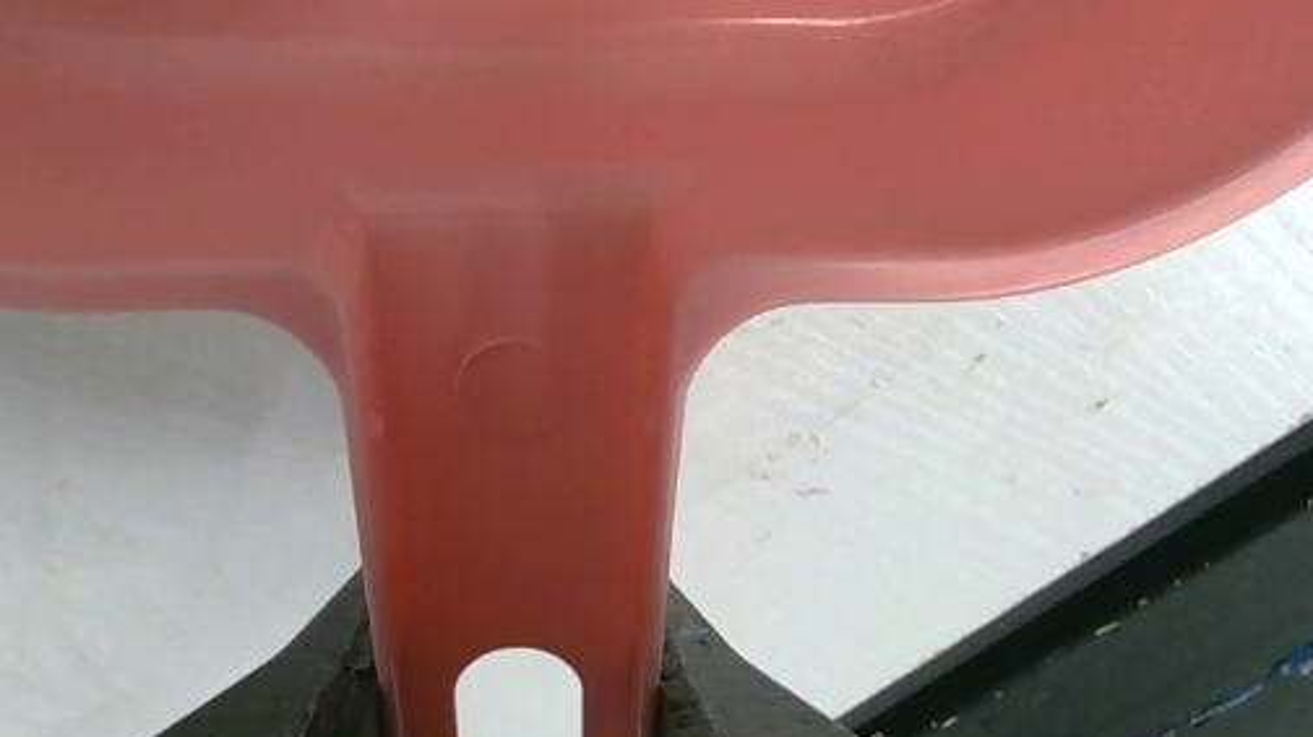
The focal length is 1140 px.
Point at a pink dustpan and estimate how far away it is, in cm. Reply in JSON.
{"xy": [501, 92], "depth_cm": 10.7}
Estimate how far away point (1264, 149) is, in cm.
8.2
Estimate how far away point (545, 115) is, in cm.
10.3
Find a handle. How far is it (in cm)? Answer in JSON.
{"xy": [509, 371], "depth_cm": 9.4}
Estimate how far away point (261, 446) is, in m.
0.165
